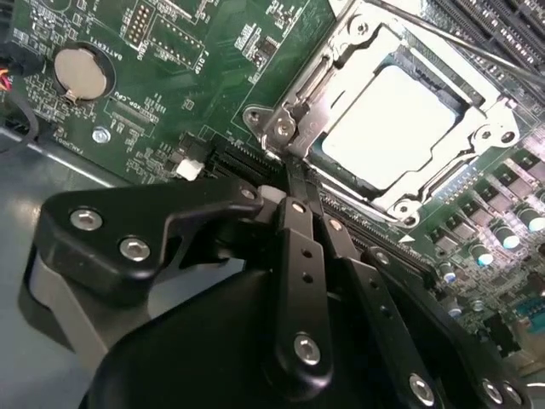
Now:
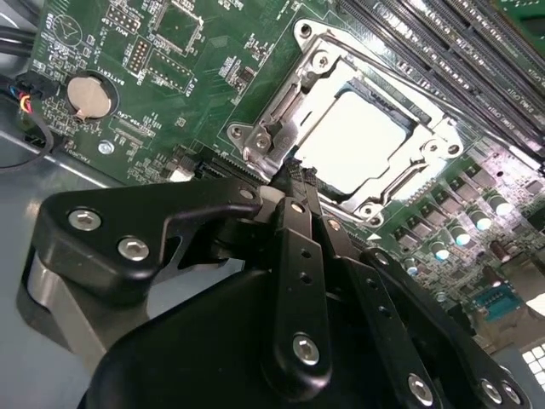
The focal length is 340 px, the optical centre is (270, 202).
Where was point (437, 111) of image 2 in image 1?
[492, 90]
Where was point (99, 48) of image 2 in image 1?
[91, 14]
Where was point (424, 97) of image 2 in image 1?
[478, 73]
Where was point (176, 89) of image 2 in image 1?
[184, 64]
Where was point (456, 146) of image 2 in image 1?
[511, 134]
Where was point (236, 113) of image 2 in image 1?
[254, 94]
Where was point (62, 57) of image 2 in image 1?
[48, 25]
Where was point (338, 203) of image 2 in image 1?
[370, 200]
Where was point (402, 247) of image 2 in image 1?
[438, 250]
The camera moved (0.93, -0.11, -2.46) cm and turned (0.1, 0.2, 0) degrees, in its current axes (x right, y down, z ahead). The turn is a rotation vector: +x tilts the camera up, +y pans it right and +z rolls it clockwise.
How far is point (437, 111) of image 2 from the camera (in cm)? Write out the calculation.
Same point in image 1: (492, 90)
Lens distortion: small
Corrected for the turn = (492, 90) rotated by (-0.1, -0.2, 0) degrees = (490, 91)
Parallax in x = 490 - 437 = 53 px
Pixels from centre = 490 - 270 = 220 px
Depth = (focal length * move right - pixels from centre * move ahead) / parallax = (340 * 0.93 - 220 * (-2.46)) / 53 = (316.2 - (-541.2)) / 53 = 857.4 / 53 = 16.2 cm
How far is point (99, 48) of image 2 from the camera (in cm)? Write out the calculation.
Same point in image 1: (91, 14)
Lens distortion: small
Corrected for the turn = (91, 14) rotated by (-0.1, -0.2, 0) degrees = (90, 14)
Parallax in y = 14 - 48 = -34 px
Pixels from centre = 14 - 202 = -188 px
Depth = (focal length * move down - pixels from centre * move ahead) / parallax = (340 * (-0.11) - (-188) * (-2.46)) / (-34) = (-37.4 - 462.48) / (-34) = -499.88 / (-34) = 14.7 cm
